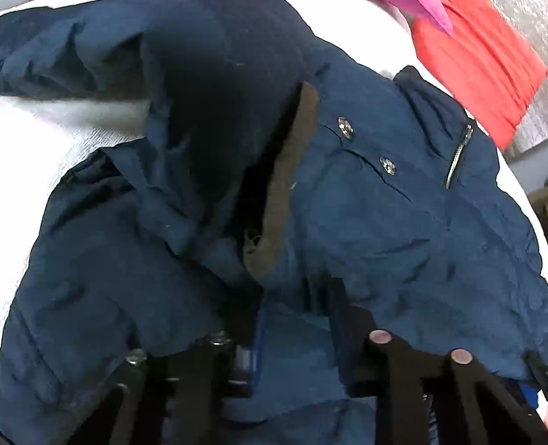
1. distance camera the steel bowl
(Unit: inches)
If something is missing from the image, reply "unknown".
unknown
2. Depth comparison between pixel (92, 113) and pixel (215, 362): which is farther?
Pixel (92, 113)
3. Find a short zipper and give the pixel. If something is missing from the image, reply "unknown".
(457, 156)
4. If I'm looking through this camera, how far away is the red cushion? (Unit: inches)
If something is missing from the image, reply "unknown".
15.7 inches
5. does the dark blue coat at (384, 222) sit further than 4.3 inches away from the lens
If something is missing from the image, reply "unknown".
Yes
6. i need the depth for pixel (210, 226)
(Unit: inches)
4.7 inches
